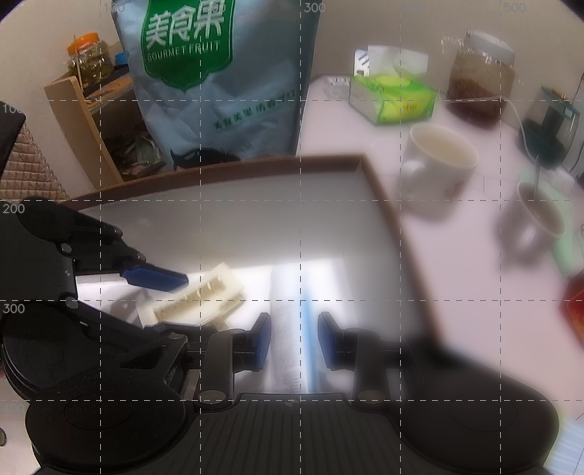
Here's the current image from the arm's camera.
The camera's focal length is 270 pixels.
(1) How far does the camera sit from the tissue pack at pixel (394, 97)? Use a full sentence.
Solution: The tissue pack at pixel (394, 97) appears at a camera distance of 377 mm.
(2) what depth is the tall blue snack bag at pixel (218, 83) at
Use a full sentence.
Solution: The estimated depth of the tall blue snack bag at pixel (218, 83) from the camera is 147 mm.
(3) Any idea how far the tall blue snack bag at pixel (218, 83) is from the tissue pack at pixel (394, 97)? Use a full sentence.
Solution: The distance of the tall blue snack bag at pixel (218, 83) from the tissue pack at pixel (394, 97) is about 349 mm.
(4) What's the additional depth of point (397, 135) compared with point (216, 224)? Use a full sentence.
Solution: Behind point (216, 224), at a greater camera distance, sits point (397, 135), by 194 mm.
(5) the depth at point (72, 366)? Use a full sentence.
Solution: The estimated depth of point (72, 366) from the camera is 73 mm.
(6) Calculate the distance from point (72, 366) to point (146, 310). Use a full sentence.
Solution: The estimated distance from point (146, 310) to point (72, 366) is 136 mm.
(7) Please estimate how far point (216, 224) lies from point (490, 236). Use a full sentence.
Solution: The distance from point (216, 224) to point (490, 236) is 311 mm.
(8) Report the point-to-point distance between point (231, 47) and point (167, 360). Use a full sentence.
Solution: From point (231, 47) to point (167, 360) it is 166 mm.
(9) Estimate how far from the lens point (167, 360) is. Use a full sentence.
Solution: The depth of point (167, 360) is 71 mm.
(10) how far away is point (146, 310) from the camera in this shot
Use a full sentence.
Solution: From the lens, point (146, 310) is about 204 mm away.
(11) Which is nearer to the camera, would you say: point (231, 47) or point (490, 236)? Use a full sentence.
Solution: Of point (231, 47) and point (490, 236), the lower depth value goes to point (231, 47).
